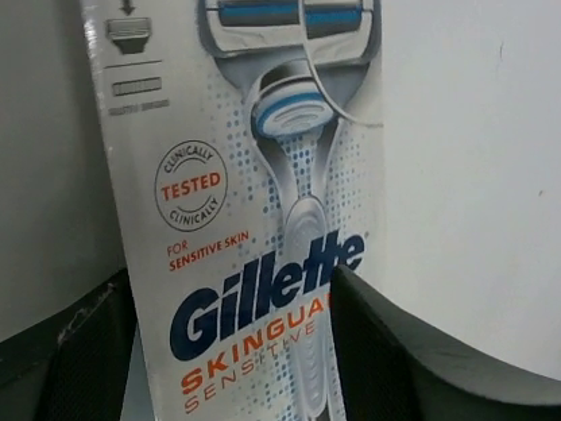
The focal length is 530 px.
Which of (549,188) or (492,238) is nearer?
(492,238)

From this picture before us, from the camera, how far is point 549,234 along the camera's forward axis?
418 mm

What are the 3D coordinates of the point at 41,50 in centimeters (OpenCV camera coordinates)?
(-5.7, -3.8, 12.2)

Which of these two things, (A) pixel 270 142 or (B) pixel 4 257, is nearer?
(B) pixel 4 257

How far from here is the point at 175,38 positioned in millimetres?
127

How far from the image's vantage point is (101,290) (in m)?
0.122

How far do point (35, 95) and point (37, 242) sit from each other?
37 mm

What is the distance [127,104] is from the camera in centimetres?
12.0

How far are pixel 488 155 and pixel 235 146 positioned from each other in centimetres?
21.5

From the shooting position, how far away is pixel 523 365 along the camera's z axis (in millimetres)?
435

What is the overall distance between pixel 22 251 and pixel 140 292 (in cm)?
3.2

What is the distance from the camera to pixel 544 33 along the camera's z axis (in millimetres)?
339

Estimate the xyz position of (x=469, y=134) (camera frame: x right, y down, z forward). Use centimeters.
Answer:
(10.0, -4.1, 29.2)

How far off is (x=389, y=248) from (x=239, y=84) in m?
0.136

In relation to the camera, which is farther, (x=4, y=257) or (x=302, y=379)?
(x=302, y=379)

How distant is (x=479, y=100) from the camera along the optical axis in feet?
0.958

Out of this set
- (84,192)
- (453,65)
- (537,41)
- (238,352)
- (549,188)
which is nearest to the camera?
(84,192)

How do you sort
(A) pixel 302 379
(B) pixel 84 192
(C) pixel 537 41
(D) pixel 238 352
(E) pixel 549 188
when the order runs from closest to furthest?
(B) pixel 84 192, (D) pixel 238 352, (A) pixel 302 379, (C) pixel 537 41, (E) pixel 549 188

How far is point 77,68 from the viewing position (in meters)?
0.129

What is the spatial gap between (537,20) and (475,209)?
0.397 ft

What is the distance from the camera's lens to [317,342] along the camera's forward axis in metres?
0.188

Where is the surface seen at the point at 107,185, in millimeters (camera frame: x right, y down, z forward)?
(-47, -7, 140)

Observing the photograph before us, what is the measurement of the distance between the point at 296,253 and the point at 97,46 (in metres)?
0.088
